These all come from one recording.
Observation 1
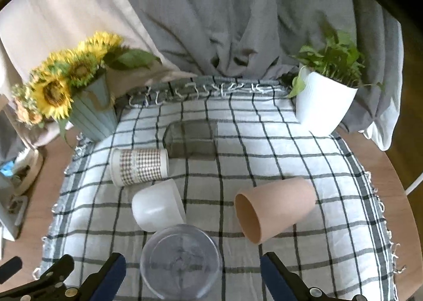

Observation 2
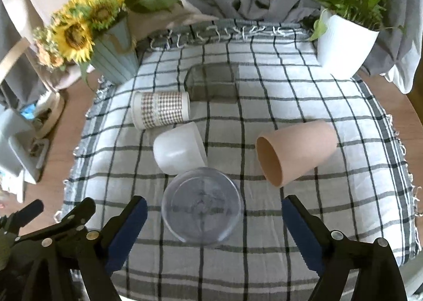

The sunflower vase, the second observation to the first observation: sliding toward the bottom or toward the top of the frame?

Toward the bottom.

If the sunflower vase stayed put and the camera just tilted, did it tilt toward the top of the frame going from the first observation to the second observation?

No.

